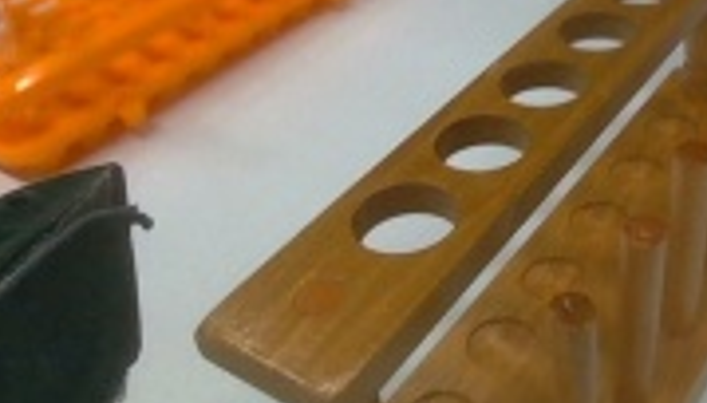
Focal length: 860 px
Operator: Not the pixel distance, the real one: how far is the surface at [515, 341] from the surface at [539, 144]?
Robot: 7.1 cm.
Operator: How far off is the surface at [515, 341] from whoever took this picture?
Robot: 24.0 cm.
Operator: How far is it from the surface at [404, 369] over to the surface at [37, 314]?
Robot: 19.3 cm.
Operator: Of the two, the surface at [37, 314] and the surface at [539, 144], which one is farther back?
Robot: The surface at [539, 144].
Operator: Which is closest to the camera between the surface at [452, 203] and the surface at [404, 369]?
Robot: The surface at [452, 203].
Operator: Work out how far the surface at [341, 1] is from the camera's viewpoint.
Robot: 47.5 cm.
